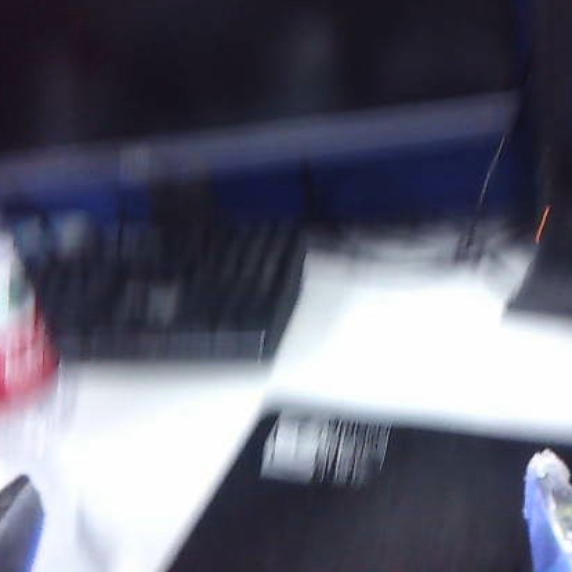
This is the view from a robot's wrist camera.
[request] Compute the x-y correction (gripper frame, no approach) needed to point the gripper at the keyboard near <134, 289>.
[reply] Move the gripper 0.163 m left and 0.217 m down.
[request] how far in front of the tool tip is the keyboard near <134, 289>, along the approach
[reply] About 0.343 m along the axis.
